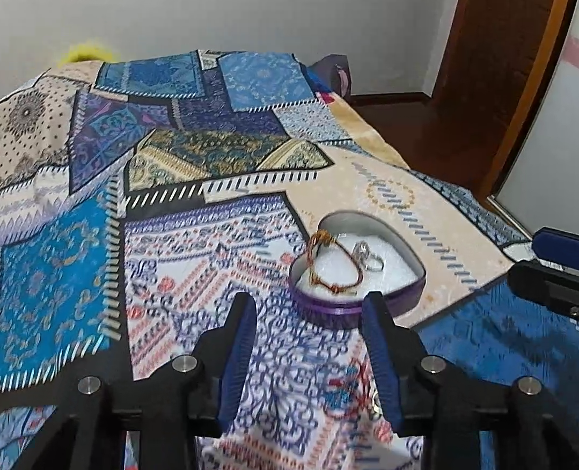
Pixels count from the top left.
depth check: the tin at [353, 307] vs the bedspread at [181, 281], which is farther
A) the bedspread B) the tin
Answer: A
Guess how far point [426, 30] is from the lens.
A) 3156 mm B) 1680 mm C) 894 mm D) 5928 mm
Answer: B
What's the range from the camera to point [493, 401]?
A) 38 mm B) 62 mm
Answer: B
